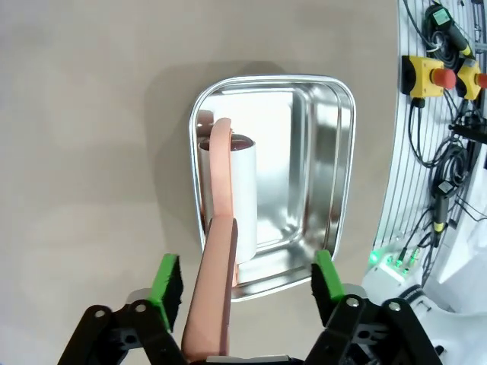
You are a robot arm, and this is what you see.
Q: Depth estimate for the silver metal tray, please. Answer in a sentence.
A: The distance from the camera to the silver metal tray is 9.8 inches.
